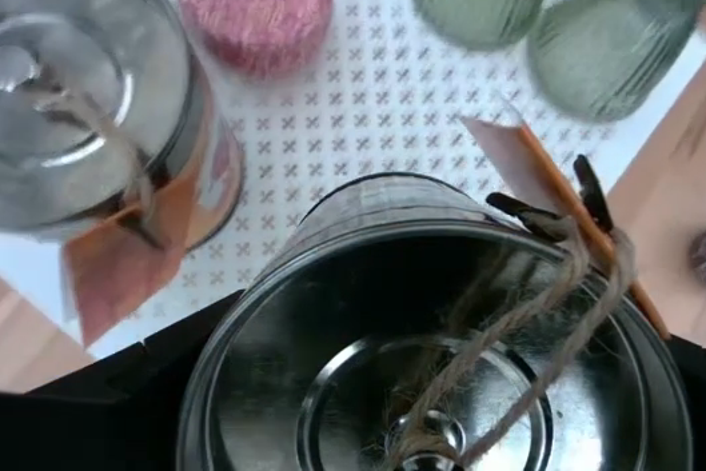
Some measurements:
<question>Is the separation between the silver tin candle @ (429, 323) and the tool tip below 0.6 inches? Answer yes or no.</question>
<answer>no</answer>
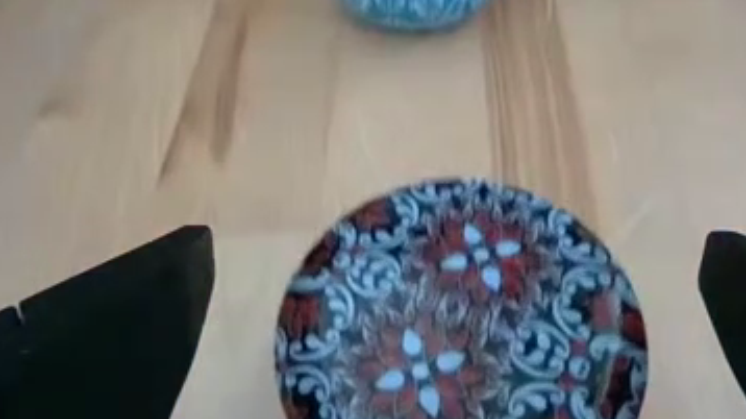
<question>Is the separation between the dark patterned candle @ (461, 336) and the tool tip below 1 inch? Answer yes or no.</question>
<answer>yes</answer>
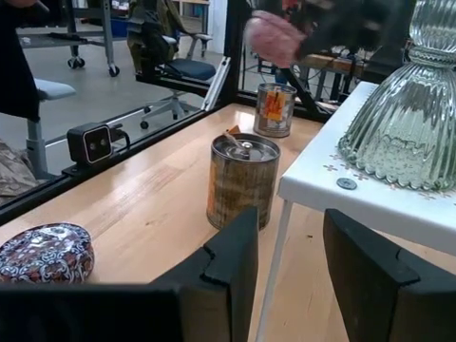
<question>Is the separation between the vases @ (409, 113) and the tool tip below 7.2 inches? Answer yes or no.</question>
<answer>yes</answer>
